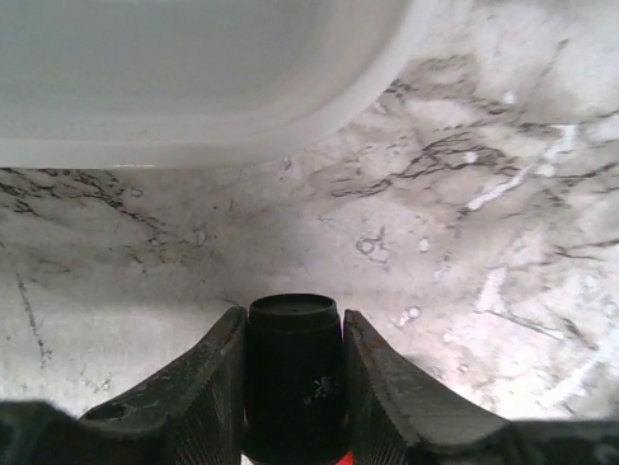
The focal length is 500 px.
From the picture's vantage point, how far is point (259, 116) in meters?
0.167

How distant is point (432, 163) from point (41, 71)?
131 mm

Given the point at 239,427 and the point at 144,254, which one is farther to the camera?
the point at 144,254

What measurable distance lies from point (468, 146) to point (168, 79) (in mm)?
103

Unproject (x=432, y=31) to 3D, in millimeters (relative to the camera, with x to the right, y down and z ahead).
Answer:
(41, -67, 169)

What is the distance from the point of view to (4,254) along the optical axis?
165 millimetres

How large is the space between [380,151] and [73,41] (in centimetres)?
10.4

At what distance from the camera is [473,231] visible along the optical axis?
0.179 meters

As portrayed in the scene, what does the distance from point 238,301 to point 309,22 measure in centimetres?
9.5

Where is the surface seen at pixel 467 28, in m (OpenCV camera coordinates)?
(0.053, -0.068, 0.170)

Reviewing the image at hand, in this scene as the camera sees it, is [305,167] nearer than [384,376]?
No

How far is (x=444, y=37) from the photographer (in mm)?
169

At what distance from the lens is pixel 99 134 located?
0.162 m

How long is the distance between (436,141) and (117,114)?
10.6 centimetres

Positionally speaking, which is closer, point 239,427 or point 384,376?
point 384,376

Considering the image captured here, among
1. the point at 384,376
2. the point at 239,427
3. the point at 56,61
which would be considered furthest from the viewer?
the point at 56,61

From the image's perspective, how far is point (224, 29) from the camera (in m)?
0.159

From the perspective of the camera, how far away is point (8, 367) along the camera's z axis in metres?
0.170

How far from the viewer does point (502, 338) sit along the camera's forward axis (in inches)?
7.33

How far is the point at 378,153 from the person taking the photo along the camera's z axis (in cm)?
17.2

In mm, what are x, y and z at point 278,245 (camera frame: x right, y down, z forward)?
(-11, 5, 173)

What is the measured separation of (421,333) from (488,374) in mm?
32

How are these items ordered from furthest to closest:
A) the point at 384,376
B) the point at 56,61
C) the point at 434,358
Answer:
1. the point at 434,358
2. the point at 56,61
3. the point at 384,376
